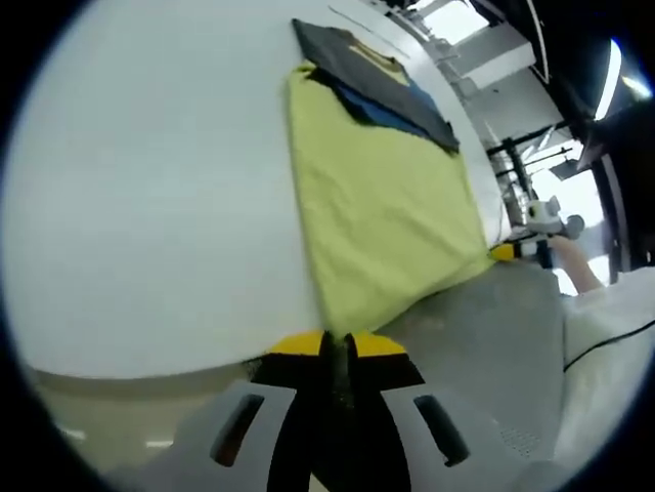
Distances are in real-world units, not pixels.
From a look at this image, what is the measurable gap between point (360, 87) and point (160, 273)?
0.801 ft

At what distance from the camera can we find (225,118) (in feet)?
0.356

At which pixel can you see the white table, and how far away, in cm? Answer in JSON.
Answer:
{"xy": [154, 185], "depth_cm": 7.8}

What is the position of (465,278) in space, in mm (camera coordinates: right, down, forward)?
(188, 54, 275)

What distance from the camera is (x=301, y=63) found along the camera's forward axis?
0.531 feet

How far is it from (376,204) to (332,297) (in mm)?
82

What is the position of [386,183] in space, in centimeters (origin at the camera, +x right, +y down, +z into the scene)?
(4.3, -4.9, 18.2)

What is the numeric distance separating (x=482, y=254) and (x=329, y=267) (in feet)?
1.065

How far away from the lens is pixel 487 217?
1.311 ft

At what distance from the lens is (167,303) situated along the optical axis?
0.074 meters

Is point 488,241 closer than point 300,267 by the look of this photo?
No

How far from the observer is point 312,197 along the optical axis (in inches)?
5.24

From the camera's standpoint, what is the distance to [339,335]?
0.122 metres

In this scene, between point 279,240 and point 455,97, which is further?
point 455,97

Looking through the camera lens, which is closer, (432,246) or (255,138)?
(255,138)

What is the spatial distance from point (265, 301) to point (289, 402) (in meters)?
0.057

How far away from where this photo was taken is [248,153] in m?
0.114

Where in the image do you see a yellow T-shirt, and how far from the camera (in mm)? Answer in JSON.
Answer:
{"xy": [378, 205], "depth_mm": 168}

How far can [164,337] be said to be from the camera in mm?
68
